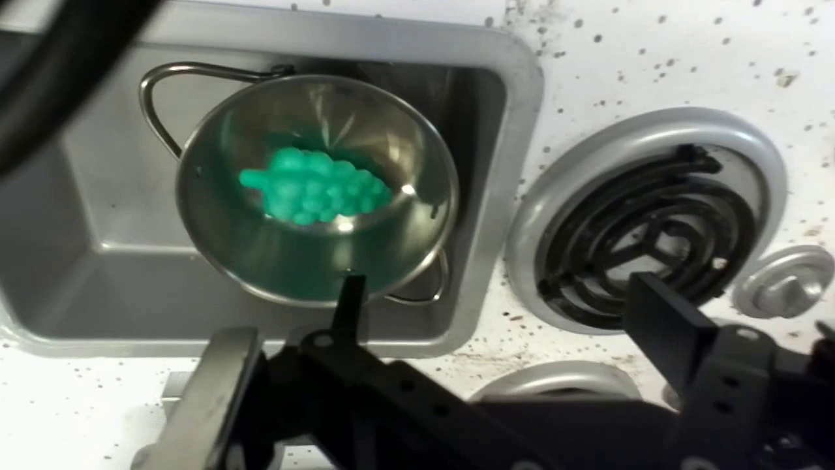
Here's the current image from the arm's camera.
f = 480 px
Would shoving the sink at (151, 294) rightward bring it closer to the middle of the picture?
Yes.

Where should a highlight box go to cover the sink at (151, 294), left or right?
Left.

